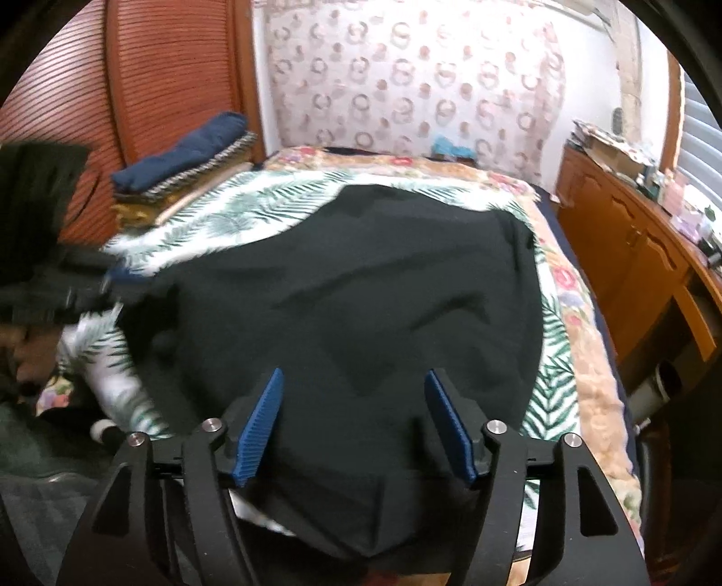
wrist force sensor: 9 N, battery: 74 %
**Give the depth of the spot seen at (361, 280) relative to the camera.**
19.7cm.

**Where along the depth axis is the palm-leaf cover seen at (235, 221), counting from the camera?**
Roughly 34.2cm from the viewpoint.

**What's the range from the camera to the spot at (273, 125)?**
The spot at (273, 125) sits about 198.5cm away.

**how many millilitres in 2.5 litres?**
2.5 litres is 2500 millilitres.

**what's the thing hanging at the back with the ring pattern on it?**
It looks like a patterned curtain.

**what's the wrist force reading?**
The wrist force sensor reads 9 N.

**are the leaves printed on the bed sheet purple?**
No, they're green.

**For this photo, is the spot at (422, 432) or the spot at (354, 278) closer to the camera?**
I'd say the spot at (422, 432).

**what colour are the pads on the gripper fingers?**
The gripper finger pads are blue.

